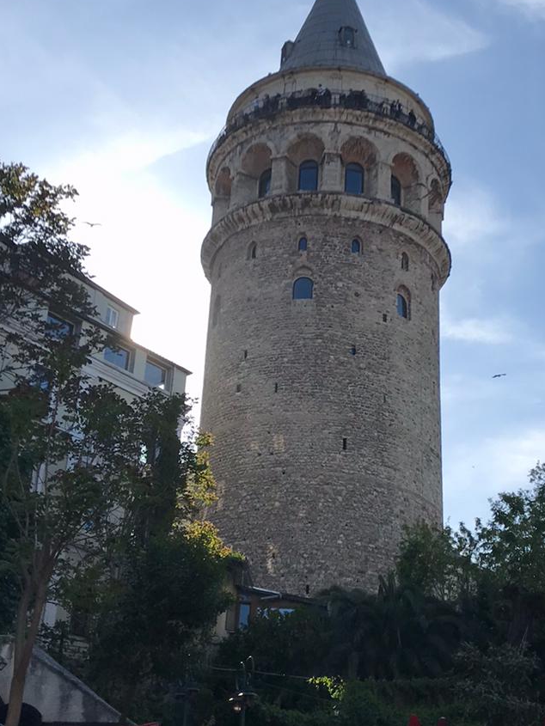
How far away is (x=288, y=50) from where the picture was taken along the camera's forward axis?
43.5 m

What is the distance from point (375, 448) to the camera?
117ft

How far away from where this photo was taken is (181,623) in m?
17.7

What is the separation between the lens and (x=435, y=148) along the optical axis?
1626 inches

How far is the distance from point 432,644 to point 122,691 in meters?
9.97

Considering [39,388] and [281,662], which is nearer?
[39,388]

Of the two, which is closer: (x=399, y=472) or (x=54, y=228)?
(x=54, y=228)

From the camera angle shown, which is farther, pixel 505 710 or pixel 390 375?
pixel 390 375

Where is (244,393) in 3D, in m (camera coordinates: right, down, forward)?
(-0.94, 1.02, 36.69)

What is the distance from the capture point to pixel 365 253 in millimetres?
38366

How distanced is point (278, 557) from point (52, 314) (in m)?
14.0

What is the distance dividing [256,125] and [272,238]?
487cm

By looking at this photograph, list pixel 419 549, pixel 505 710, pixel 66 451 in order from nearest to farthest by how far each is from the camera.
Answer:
1. pixel 66 451
2. pixel 505 710
3. pixel 419 549

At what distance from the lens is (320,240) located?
38177 mm

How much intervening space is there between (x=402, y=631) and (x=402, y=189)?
18.8 meters

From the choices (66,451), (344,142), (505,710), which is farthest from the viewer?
(344,142)

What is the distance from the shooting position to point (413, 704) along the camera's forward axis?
2581 cm

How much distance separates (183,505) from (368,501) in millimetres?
14172

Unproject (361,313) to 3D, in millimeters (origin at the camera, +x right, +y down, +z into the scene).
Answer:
(3072, -1724, 37192)

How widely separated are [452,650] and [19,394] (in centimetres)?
1427

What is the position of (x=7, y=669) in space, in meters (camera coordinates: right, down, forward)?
(-4.63, 5.36, 18.99)

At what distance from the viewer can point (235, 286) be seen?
39.1m

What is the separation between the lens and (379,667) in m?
27.8
